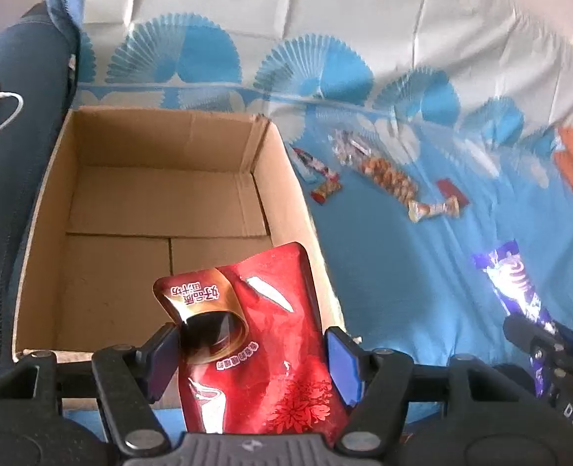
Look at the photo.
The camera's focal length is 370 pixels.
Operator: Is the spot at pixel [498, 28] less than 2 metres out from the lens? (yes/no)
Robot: Yes
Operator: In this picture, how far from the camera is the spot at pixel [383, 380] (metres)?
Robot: 0.086 metres
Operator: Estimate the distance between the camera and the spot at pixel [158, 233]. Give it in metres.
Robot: 0.449 metres
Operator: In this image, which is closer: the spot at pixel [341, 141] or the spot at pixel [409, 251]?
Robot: The spot at pixel [409, 251]
